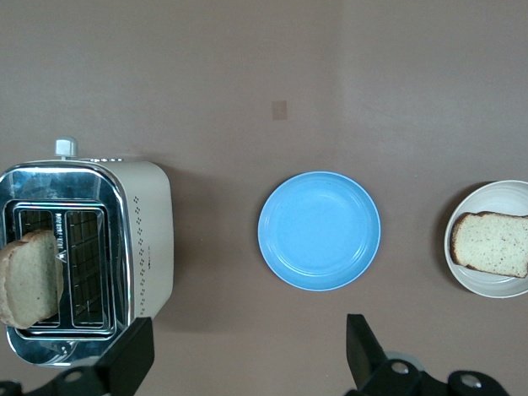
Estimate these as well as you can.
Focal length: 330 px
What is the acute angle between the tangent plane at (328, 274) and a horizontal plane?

Roughly 18 deg

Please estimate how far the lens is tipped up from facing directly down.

Roughly 7 deg

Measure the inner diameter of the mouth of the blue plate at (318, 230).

Roughly 18.6cm

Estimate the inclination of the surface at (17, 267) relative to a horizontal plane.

Roughly 82 deg

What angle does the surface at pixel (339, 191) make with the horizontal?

Roughly 13 deg

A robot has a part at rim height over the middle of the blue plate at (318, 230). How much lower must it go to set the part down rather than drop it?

Roughly 1.4cm

